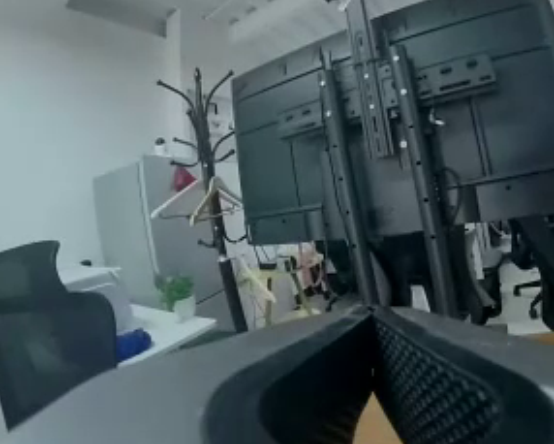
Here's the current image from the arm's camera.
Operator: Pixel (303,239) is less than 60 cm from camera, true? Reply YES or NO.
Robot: NO
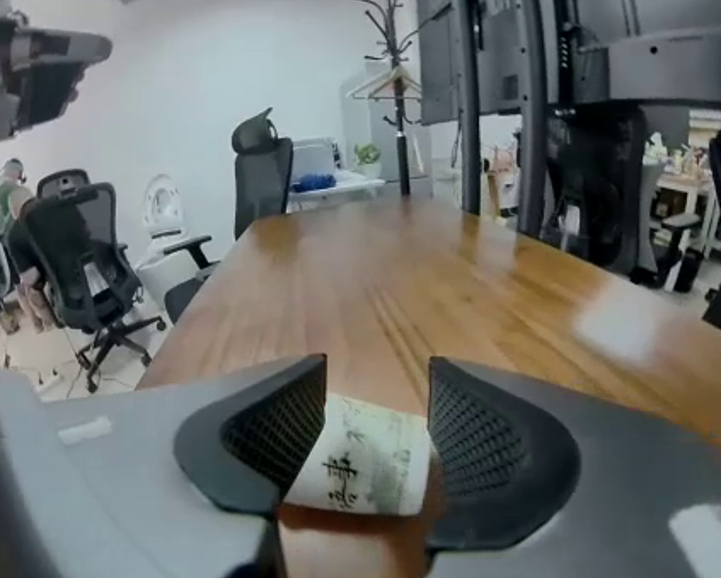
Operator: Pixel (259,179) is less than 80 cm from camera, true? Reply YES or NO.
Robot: NO
